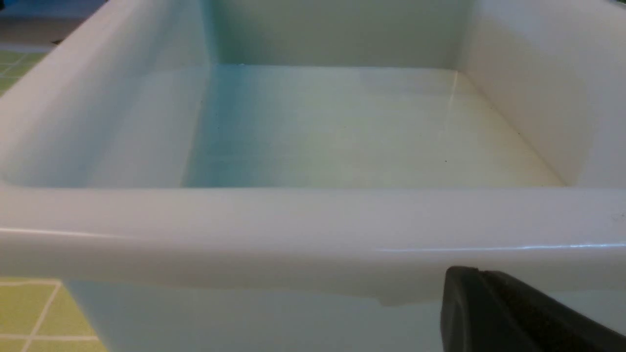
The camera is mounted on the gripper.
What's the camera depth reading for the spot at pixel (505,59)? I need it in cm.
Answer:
48 centimetres
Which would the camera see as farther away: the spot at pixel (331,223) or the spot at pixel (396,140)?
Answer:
the spot at pixel (396,140)
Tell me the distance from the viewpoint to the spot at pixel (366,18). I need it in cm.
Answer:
55 centimetres
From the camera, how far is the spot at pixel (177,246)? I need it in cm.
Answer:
12 centimetres
